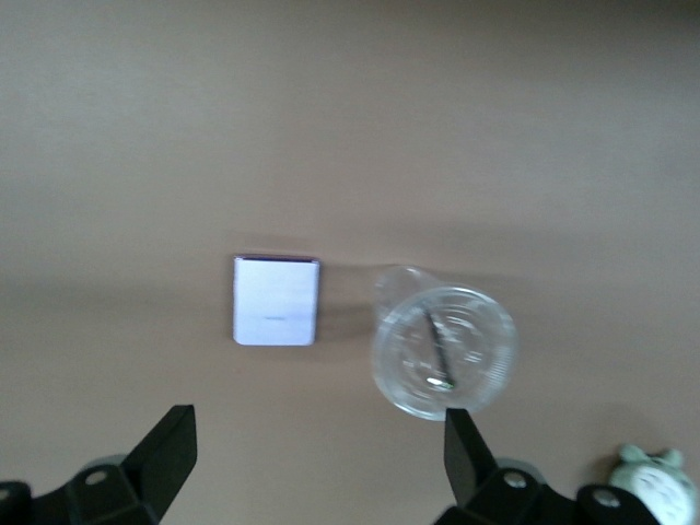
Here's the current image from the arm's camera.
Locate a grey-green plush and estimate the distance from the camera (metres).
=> (646, 471), 0.471 metres
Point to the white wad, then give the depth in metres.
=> not in the image
